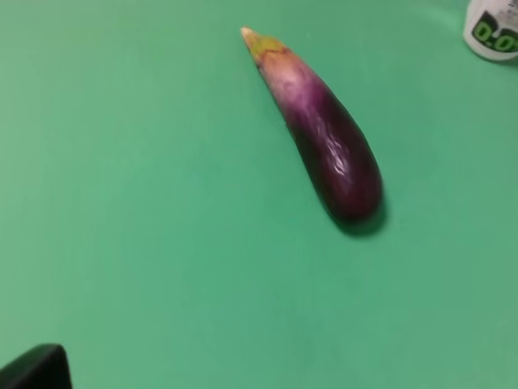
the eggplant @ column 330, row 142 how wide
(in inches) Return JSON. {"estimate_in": 1.4}
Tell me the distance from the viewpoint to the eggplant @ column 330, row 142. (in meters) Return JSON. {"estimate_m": 0.330}
